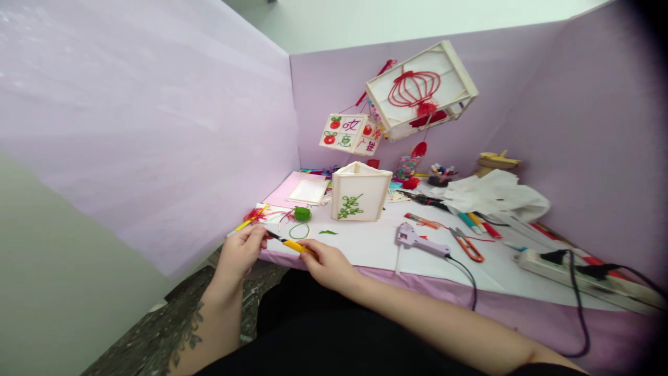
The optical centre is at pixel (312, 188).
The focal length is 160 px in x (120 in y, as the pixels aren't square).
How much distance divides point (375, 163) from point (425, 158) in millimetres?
200

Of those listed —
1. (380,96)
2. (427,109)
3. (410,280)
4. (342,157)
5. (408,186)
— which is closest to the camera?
(410,280)

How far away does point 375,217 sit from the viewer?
0.47 m

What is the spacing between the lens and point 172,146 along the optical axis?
26.2 centimetres

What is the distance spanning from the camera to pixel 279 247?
0.40 m

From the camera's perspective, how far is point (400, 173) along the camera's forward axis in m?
0.72

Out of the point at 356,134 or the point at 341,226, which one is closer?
the point at 341,226

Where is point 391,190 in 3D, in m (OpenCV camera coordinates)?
(0.311, 0.012, 0.645)

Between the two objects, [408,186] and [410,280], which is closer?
[410,280]

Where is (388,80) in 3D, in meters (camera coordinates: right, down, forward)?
(0.208, -0.394, 0.452)

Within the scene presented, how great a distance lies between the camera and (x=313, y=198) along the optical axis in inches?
23.09

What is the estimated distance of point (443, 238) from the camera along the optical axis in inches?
15.93

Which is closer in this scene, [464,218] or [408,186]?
[464,218]

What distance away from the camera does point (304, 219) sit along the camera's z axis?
18.56 inches

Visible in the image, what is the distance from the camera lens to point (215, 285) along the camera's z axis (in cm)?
23.8

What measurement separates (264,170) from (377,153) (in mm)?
531

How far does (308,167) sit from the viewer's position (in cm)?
91.5

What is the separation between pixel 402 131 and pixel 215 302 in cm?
75.7

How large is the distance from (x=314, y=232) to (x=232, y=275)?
23.2 centimetres

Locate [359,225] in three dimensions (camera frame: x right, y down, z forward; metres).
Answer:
(0.132, 0.139, 0.459)

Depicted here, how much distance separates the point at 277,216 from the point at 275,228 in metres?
0.06

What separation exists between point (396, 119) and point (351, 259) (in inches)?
19.22

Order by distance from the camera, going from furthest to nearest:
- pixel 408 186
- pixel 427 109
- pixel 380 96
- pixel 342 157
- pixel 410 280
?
1. pixel 342 157
2. pixel 408 186
3. pixel 380 96
4. pixel 427 109
5. pixel 410 280
